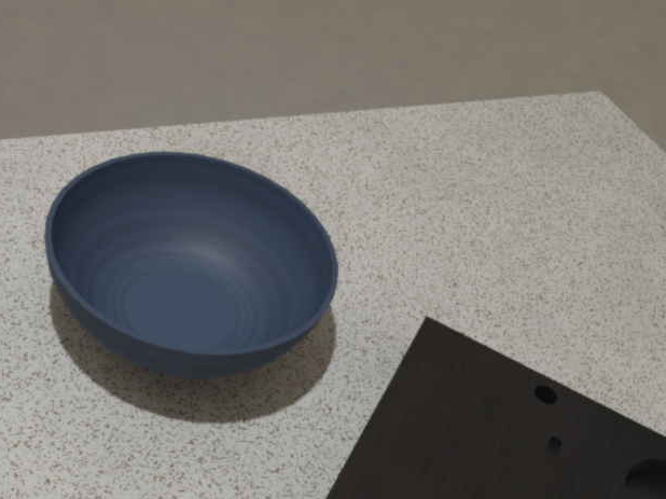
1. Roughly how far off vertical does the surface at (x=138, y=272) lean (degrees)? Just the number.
82
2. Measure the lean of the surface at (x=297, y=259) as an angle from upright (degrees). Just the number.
29
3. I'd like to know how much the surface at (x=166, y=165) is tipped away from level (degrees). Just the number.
81
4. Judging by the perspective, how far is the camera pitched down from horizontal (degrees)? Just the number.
39
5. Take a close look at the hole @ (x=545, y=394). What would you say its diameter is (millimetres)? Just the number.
13
